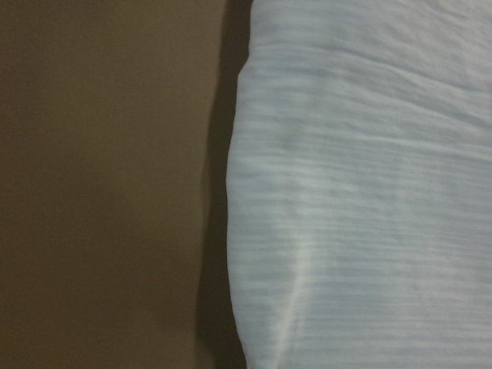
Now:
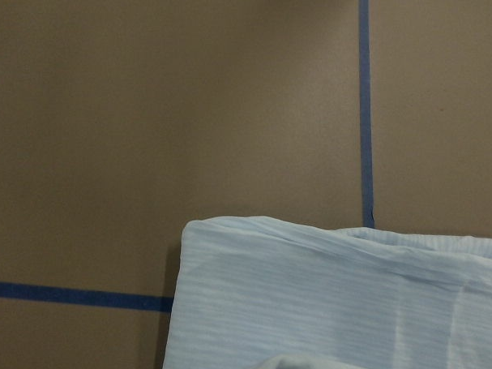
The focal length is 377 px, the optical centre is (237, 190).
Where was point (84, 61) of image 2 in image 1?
out of view
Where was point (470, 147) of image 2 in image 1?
out of view
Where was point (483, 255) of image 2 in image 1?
out of view
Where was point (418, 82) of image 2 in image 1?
out of view
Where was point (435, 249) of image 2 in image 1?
out of view
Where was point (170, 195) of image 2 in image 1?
out of view
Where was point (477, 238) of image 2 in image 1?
out of view
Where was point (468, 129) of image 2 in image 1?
out of view
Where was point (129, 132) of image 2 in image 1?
out of view
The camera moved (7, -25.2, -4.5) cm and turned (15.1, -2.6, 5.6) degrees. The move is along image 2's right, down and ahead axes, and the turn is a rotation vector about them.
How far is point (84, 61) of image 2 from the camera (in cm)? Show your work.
Same point in image 1: out of view, so can't triangulate
Depth by eye: about 31.0 cm
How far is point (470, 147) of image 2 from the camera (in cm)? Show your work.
Same point in image 1: out of view, so can't triangulate
Depth by eye: about 33.7 cm
